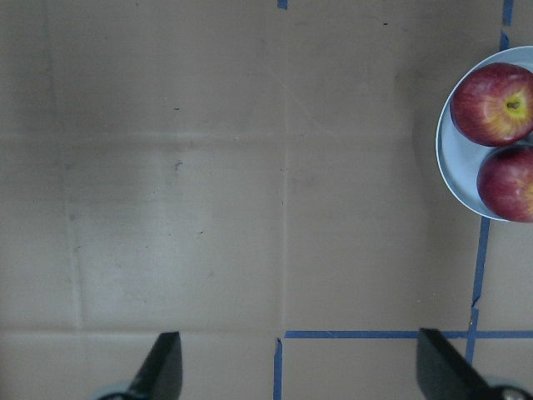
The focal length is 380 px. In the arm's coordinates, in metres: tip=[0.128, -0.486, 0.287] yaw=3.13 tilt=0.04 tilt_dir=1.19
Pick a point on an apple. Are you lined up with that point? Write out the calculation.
Apple: pixel (491, 104)
Spot straight below the gripper: (283, 217)
Gap right in the image ≈ 0.191 m
Gap up in the image ≈ 0.117 m
Image right, in the arm's axes = (cos(yaw), sin(yaw)) = (cos(3.13), sin(3.13)) = (-1.000, 0.012)
Image up, in the arm's axes = (-sin(yaw), cos(yaw)) = (-0.012, -1.000)
Move = gap right · image right + gap up · image up = 0.191 · (-1.000, 0.012) + 0.117 · (-0.012, -1.000) = (-0.192, -0.115) m
Target = tip + move = (0.128, -0.486) + (-0.192, -0.115) = (-0.064, -0.601) m
Length of the move = √((-0.192)² + (-0.115)²) = 0.224 m
Lined up (within 0.02 m)? 0.224 ≥ 0.02, so no
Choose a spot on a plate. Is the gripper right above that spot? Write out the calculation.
Plate: pixel (460, 156)
Spot straight below the gripper: (283, 217)
Gap right in the image ≈ 0.194 m
Gap up in the image ≈ 0.068 m
Image right, in the arm's axes = (cos(yaw), sin(yaw)) = (cos(3.13), sin(3.13)) = (-1.000, 0.012)
Image up, in the arm's axes = (-sin(yaw), cos(yaw)) = (-0.012, -1.000)
Move = gap right · image right + gap up · image up = 0.194 · (-1.000, 0.012) + 0.068 · (-0.012, -1.000) = (-0.195, -0.066) m
Target = tip + move = (0.128, -0.486) + (-0.195, -0.066) = (-0.067, -0.552) m
Length of the move = √((-0.195)² + (-0.066)²) = 0.206 m
Lined up (within 0.02 m)? 0.206 ≥ 0.02, so no
